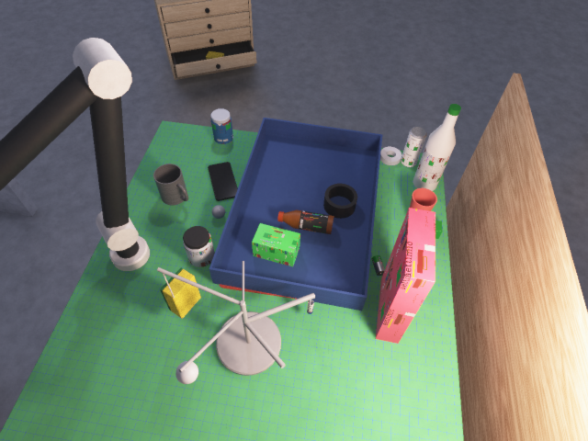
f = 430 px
(1) Depth of the jar located at (221, 126) minus depth of the ball located at (186, 373)?
Solution: 2.1 feet
(2) Need depth of the bottle located at (437, 152) from the camera.
Solution: 4.0 feet
(3) Give me the depth of the point at (301, 222).
Solution: 4.0 feet
(4) How far away from the viewer does the point at (117, 183) sit?
Solution: 3.1 feet
(5) Depth estimate for the mug located at (172, 189), please.
Solution: 4.1 feet
(6) Depth to the point at (294, 416), please.
Solution: 3.1 feet
(7) Camera-to-point at (18, 253) range?
Solution: 6.3 feet
(8) What margin of depth does the point at (316, 208) have over the point at (96, 102)?
Solution: 1.6 feet
